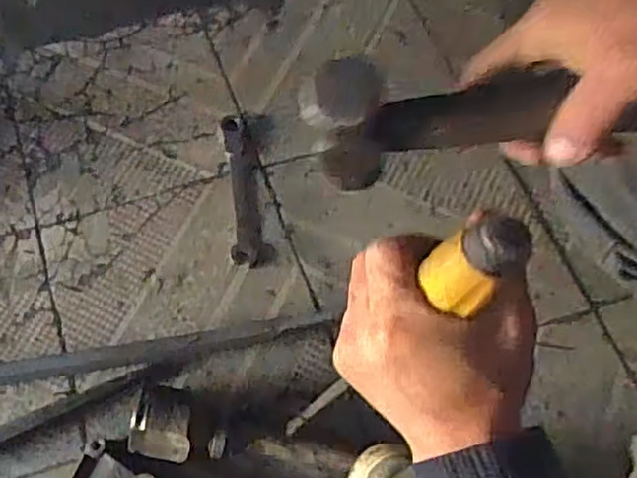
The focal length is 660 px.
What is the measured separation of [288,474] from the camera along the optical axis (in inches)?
27.03

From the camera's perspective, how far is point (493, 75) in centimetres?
40.2

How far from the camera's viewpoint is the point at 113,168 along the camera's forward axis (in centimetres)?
86.1

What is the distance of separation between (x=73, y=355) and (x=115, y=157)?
0.286m

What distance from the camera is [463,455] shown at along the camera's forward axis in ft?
1.156

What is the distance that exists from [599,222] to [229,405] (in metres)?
0.389

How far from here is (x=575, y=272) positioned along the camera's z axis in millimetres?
870

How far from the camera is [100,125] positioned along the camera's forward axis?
89.2 centimetres

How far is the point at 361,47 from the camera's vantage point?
995 millimetres

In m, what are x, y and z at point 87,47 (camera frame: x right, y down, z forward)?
(-0.348, -0.284, 0.953)

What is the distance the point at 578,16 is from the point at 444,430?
0.214 m

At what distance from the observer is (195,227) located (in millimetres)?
831

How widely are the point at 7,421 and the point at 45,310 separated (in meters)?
0.141

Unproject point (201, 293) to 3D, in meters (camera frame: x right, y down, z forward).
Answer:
(-0.145, 0.065, 0.780)

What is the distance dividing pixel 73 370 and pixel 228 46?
53.5 cm

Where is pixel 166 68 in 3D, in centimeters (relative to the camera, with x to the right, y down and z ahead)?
(-22.8, -24.6, 95.2)

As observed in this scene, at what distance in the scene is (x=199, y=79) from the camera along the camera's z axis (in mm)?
951

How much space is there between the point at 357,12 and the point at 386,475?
670 millimetres
